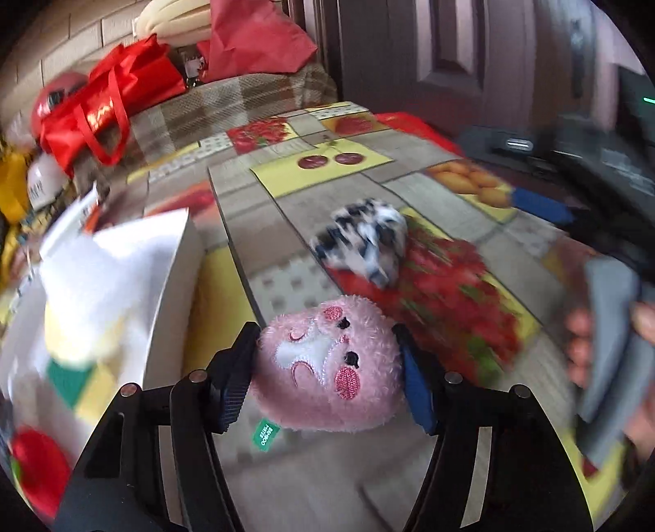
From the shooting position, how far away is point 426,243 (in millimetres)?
188

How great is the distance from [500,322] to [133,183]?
53.5 cm

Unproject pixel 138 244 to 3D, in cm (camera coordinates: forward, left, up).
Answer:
(17.4, 16.1, 2.1)

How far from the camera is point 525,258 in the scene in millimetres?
166

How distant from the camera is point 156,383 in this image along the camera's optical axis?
0.316ft

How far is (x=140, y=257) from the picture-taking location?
178 millimetres

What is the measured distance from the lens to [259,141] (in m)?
0.37

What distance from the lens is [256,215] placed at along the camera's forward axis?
23.2cm

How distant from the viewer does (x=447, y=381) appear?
0.07m

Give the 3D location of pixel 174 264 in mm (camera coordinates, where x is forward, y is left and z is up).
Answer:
(140, 94, 2)

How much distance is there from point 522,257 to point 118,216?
501 mm

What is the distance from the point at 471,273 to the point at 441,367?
112 millimetres

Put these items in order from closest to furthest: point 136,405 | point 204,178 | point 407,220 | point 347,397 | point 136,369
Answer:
point 136,405 < point 347,397 < point 136,369 < point 407,220 < point 204,178

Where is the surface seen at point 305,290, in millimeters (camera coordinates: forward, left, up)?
(167, 13, -15)

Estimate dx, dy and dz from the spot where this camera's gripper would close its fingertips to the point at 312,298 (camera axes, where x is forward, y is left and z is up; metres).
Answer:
(0.032, 0.008, 0.015)

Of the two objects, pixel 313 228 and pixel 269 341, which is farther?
pixel 313 228

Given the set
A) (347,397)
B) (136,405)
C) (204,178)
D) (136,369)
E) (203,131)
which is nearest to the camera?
(136,405)

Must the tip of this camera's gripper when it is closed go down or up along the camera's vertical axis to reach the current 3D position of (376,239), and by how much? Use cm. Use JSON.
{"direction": "up", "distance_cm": 5.1}

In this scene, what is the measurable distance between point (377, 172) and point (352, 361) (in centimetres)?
23.9

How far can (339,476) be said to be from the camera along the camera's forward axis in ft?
0.29

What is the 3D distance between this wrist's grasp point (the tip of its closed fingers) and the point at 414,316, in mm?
58

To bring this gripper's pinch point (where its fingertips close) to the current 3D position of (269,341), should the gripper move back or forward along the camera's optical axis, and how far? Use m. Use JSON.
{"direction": "back", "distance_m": 0.032}

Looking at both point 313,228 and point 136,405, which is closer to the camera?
point 136,405

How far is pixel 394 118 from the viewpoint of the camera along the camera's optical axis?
629mm

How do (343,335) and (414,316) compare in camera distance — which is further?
(414,316)

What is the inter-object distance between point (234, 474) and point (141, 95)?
0.67 m

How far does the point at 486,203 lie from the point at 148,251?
325 millimetres
